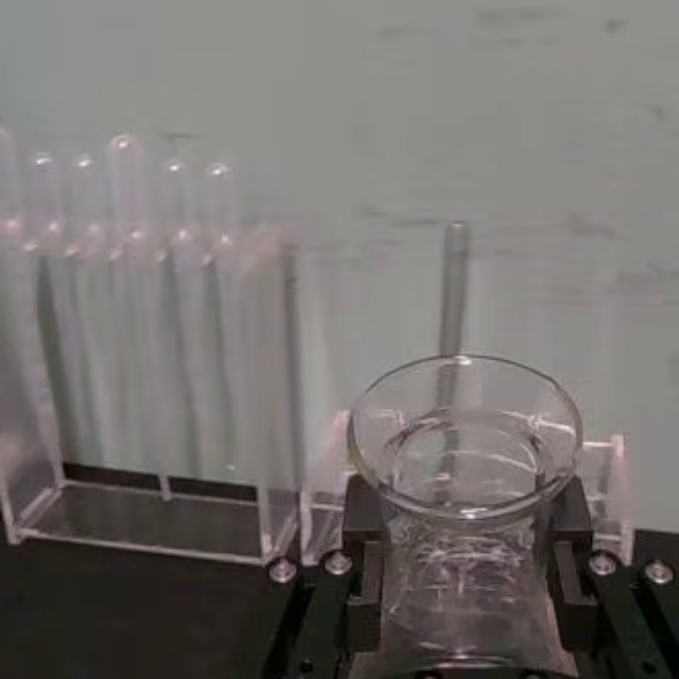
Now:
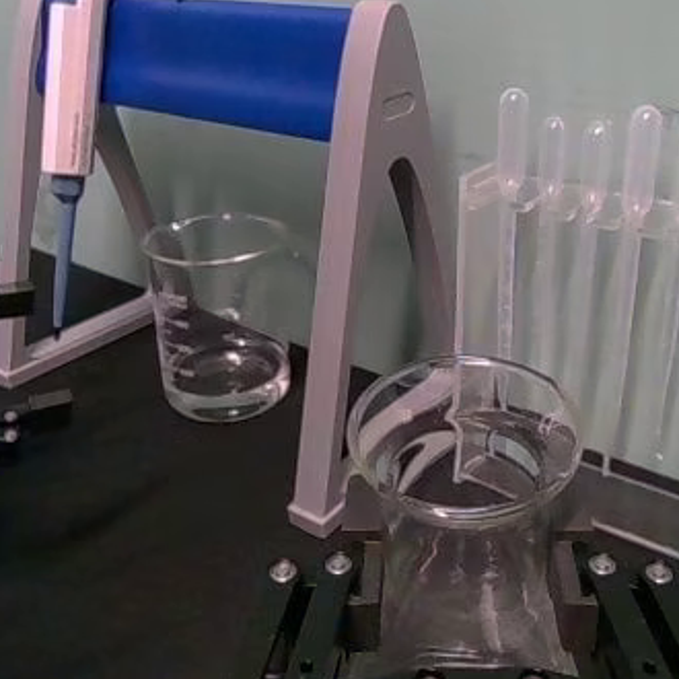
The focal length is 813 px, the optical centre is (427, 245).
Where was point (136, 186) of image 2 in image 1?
out of view
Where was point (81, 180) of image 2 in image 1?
out of view
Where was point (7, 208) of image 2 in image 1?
out of view
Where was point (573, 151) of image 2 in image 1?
[64, 185]
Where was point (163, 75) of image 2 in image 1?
out of view
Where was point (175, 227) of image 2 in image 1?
out of view
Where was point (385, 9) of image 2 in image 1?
out of view
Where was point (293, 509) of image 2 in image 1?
out of view
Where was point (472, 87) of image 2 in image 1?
out of view
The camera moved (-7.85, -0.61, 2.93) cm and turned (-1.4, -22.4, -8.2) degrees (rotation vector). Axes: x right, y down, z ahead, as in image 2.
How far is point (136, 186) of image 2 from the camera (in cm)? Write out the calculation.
In image 1: out of view, so can't triangulate
Depth by eye ≈ 63.3 cm
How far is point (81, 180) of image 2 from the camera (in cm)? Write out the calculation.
In image 1: out of view, so can't triangulate
Depth by eye ≈ 50.2 cm
